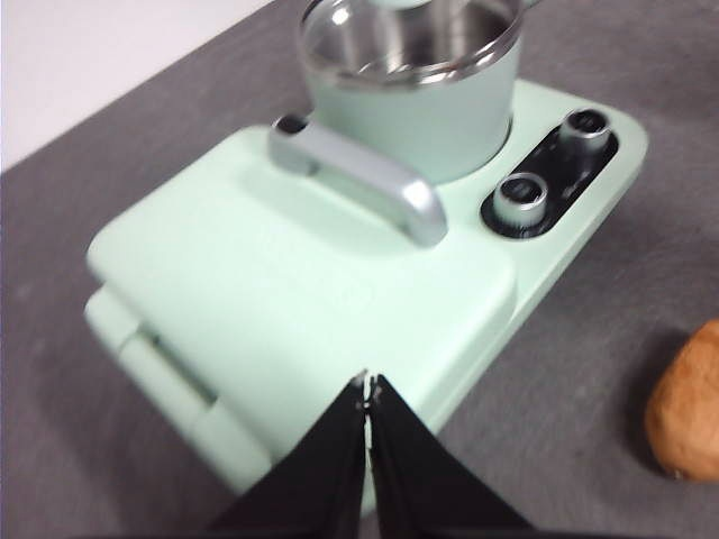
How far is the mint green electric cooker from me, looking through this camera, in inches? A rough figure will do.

12 in.

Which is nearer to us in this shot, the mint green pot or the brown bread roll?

The brown bread roll.

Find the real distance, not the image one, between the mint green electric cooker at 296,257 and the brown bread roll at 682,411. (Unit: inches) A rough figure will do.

9 in.

